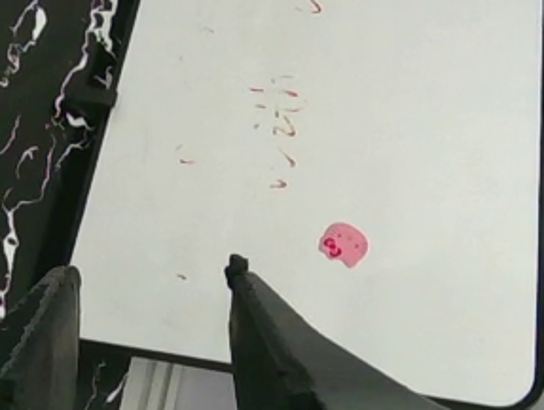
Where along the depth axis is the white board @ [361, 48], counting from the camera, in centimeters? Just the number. 53.0
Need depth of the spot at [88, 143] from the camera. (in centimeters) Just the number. 54.9
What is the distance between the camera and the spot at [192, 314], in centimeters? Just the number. 47.0
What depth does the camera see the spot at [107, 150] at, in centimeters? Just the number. 52.5
